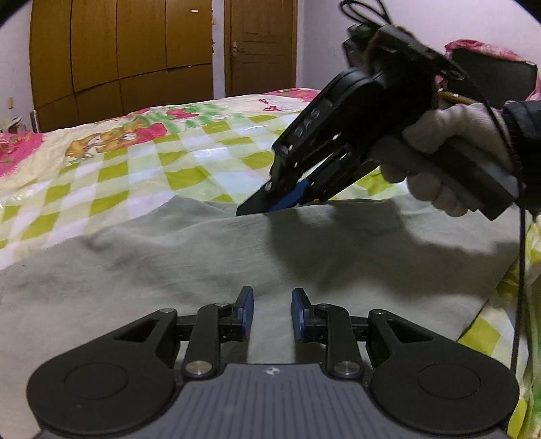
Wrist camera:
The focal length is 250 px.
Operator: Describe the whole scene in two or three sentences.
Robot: A grey garment lies loosely spread over a bed with a colorful printed cover. A black mechanical gripper reaches in from the right and touches the fabric, while the black fingers of another gripper show at the bottom of the view. Brown wooden panels and pale walls are in the background.
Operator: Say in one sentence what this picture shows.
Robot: A black gripper is touching a grey piece of clothing laid out on a bed, seen from a camera above another gripper.
Operator: Distance of the bed at (189, 158) from the lens (inches)?
Robot: 14 inches
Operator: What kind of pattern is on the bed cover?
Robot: A floral print
